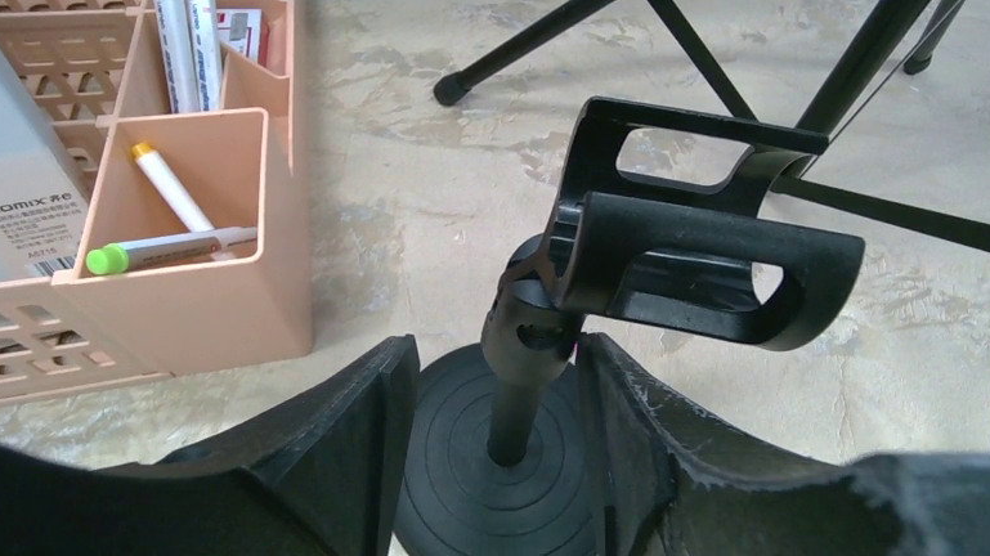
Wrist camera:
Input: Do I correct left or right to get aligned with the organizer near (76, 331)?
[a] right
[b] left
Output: b
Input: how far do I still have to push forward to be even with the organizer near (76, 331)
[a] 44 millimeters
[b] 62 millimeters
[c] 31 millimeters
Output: a
